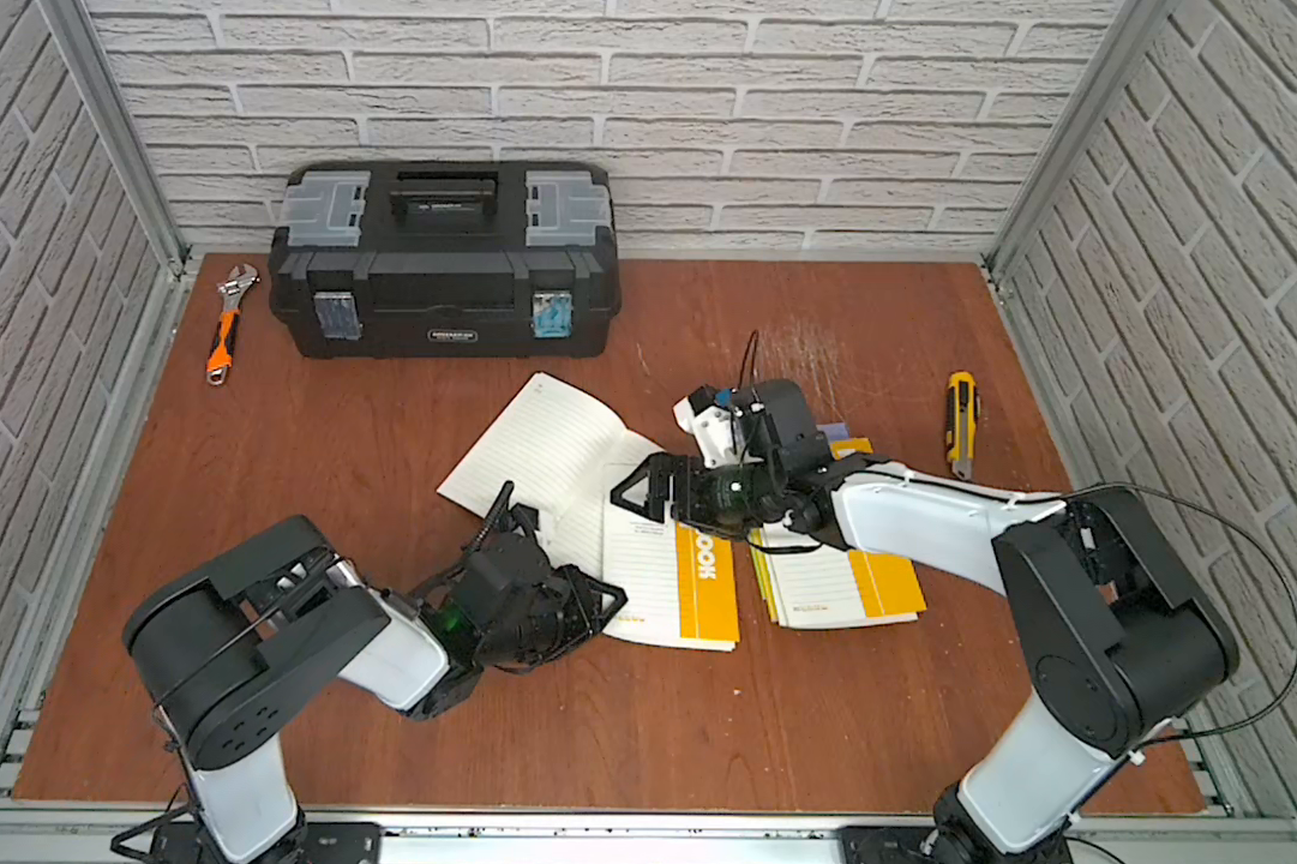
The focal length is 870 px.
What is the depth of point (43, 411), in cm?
95.8
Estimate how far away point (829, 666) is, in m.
0.877
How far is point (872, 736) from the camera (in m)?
0.833
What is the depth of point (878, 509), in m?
0.642
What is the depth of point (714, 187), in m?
1.185
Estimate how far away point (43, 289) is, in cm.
95.3
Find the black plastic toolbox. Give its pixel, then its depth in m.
(370, 258), 0.980 m
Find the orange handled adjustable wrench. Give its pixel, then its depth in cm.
(222, 347), 110.9 cm
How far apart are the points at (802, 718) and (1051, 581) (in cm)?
42.6
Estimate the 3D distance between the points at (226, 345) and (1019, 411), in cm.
99.7
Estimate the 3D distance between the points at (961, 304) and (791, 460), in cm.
57.2
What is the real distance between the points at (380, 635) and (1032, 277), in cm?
107.3
